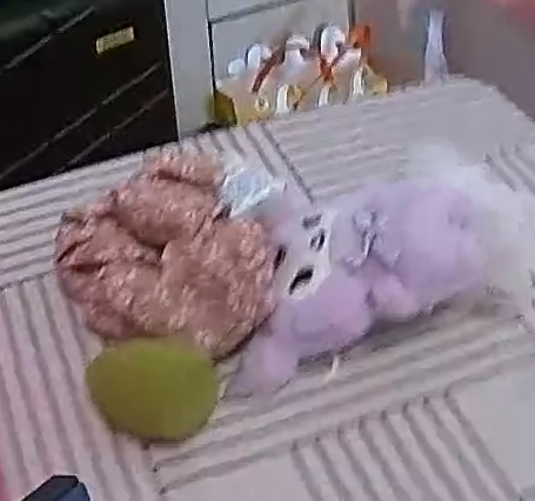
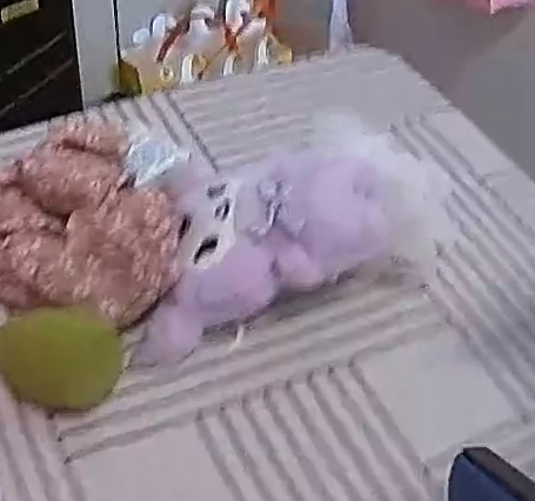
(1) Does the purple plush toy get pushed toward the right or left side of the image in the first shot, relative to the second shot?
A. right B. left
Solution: A
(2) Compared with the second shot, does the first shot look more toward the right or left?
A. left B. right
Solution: A
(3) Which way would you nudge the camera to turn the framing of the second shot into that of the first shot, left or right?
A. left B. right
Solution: A
